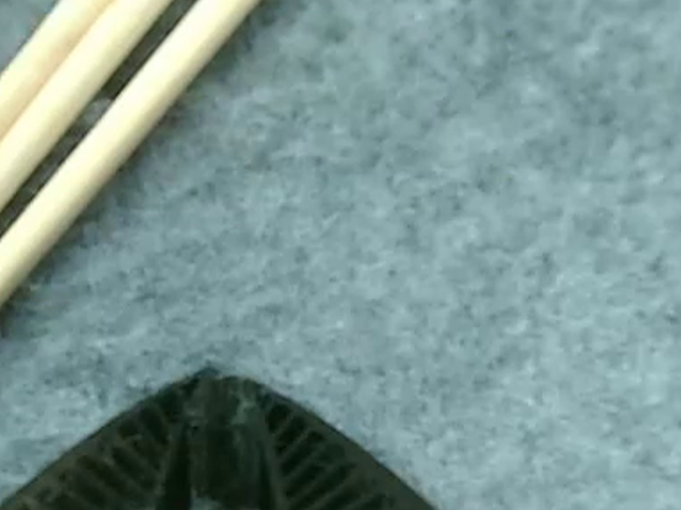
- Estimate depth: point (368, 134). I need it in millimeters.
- 110 millimeters
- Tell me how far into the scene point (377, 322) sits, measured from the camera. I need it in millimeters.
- 114 millimeters
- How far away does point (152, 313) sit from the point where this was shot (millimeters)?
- 113 millimeters
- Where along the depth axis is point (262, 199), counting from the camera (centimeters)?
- 11.1 centimeters
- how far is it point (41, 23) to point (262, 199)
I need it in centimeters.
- 3.8 centimeters
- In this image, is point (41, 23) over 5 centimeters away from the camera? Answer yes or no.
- Yes
